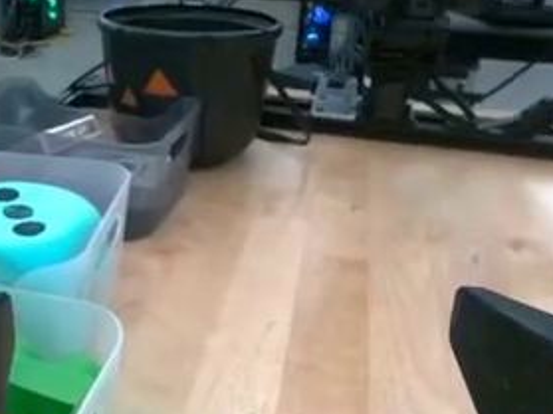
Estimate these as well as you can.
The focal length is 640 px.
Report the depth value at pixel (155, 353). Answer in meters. 0.371
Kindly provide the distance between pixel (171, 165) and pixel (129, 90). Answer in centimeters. 10.8
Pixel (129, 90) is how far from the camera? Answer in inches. 22.6
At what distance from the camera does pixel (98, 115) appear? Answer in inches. 22.4
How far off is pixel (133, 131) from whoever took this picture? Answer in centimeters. 56.5
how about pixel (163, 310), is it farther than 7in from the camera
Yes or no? yes
